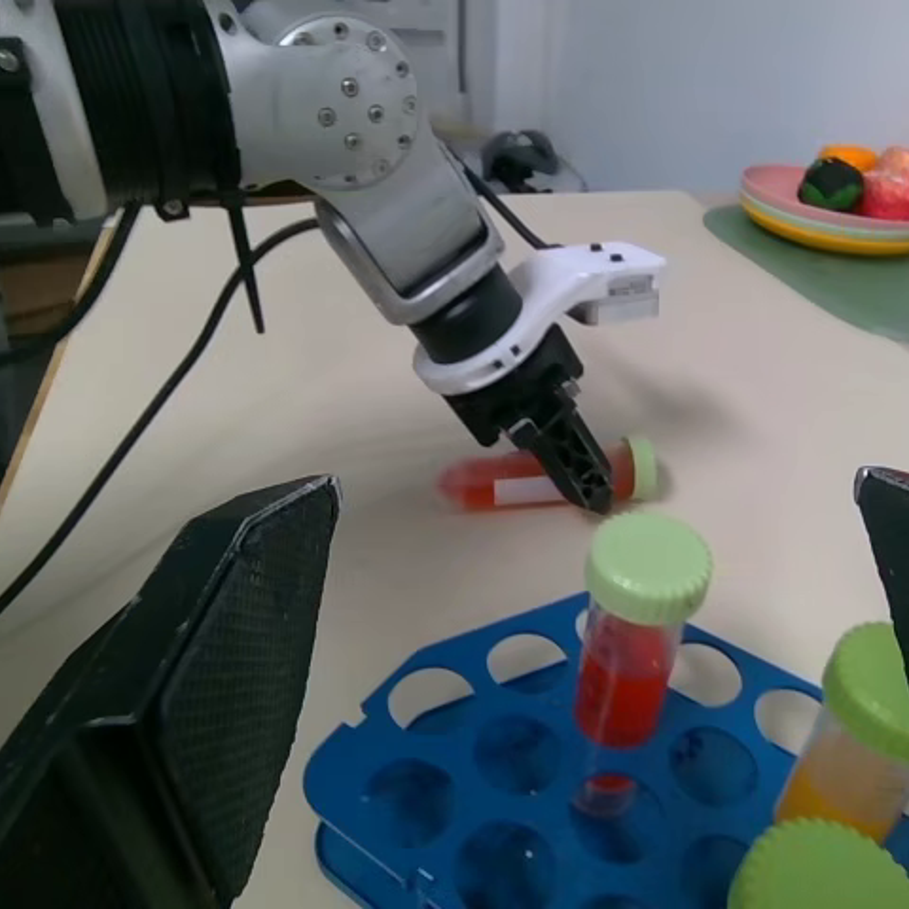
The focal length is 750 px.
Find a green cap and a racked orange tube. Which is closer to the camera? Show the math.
Green cap: pixel (648, 569), depth ≈ 19.0 cm
Racked orange tube: pixel (506, 481), depth ≈ 36.1 cm
Depths: 19.0 < 36.1
Answer: green cap
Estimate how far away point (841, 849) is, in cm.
13.0
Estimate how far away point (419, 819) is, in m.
0.20
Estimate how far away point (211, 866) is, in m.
0.06
